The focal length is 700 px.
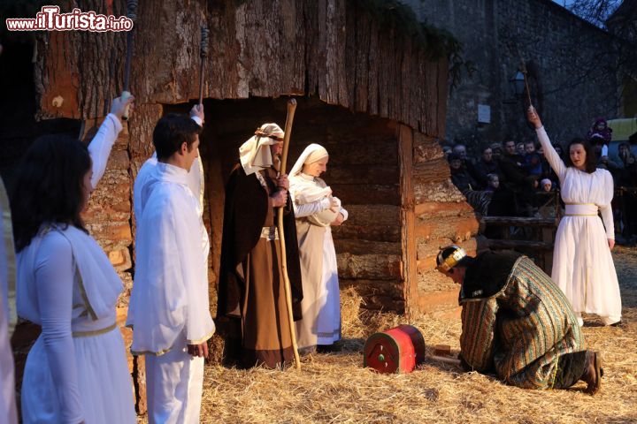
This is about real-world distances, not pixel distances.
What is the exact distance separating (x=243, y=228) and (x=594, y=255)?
368 centimetres

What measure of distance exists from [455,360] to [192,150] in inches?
125

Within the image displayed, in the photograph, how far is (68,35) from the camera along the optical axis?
14.7ft

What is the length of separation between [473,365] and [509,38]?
54.8ft

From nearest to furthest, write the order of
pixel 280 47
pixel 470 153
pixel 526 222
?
pixel 280 47 → pixel 526 222 → pixel 470 153

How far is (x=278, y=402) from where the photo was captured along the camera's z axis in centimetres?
482

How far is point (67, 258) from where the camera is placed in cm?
236

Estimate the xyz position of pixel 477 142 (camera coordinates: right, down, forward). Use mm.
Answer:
(4250, -1859, 18688)

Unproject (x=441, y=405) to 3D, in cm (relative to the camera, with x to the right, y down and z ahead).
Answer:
(81, 129, 463)

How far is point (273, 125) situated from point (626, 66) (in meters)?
10.9

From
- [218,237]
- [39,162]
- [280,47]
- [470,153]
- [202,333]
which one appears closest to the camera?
[39,162]

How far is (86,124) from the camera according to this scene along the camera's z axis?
4.61 m

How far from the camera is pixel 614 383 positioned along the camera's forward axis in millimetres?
5207

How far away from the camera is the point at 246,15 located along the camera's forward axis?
5238 mm

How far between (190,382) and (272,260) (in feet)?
7.99

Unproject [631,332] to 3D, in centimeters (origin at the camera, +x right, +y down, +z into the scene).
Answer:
(311, 120, 695)

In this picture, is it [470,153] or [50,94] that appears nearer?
[50,94]

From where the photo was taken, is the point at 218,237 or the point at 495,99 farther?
the point at 495,99

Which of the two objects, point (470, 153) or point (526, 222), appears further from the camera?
point (470, 153)

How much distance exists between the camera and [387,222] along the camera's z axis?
7.09m

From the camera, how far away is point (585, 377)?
4918 millimetres

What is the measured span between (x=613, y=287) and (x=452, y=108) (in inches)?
443

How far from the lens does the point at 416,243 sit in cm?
714
